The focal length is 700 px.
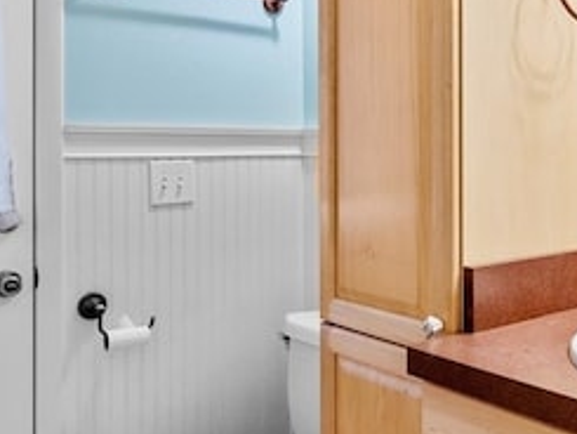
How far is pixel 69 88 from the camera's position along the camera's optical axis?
1918 mm

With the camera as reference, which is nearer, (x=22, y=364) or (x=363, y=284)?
(x=363, y=284)

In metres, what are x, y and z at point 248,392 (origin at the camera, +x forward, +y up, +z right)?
(2.25, -0.52, -0.10)

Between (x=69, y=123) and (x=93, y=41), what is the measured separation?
0.74 ft

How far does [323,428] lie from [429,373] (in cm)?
45

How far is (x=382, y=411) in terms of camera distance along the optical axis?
4.17 feet

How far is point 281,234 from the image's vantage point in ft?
7.49

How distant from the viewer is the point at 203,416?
7.16 ft

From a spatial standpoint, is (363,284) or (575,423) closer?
(575,423)

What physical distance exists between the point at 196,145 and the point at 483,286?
117 cm

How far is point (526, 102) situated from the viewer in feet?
3.81

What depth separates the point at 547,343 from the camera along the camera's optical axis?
1.05 m

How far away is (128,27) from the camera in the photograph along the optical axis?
1975 mm

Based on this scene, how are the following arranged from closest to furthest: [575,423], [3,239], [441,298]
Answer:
1. [575,423]
2. [441,298]
3. [3,239]

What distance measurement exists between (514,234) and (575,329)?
18 centimetres

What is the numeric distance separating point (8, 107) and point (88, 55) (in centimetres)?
24

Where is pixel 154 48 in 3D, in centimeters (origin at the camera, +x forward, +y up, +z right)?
(202, 47, -35)

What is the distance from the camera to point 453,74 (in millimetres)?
1068

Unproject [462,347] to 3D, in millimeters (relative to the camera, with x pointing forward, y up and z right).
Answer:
(1053, -196, 267)

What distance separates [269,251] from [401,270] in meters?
1.07

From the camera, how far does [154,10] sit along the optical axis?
201 cm

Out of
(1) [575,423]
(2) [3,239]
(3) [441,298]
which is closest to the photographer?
(1) [575,423]
